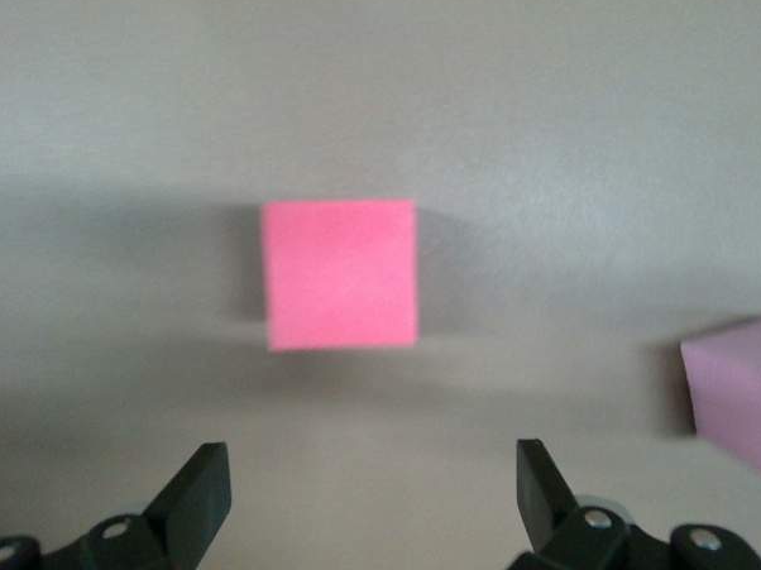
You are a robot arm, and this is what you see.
Q: The pink block at (x=340, y=259): left or right of the hand?
A: left
Q: What's the depth to the pink block at (x=340, y=259) (cm)? Round it. Number only.
A: 20
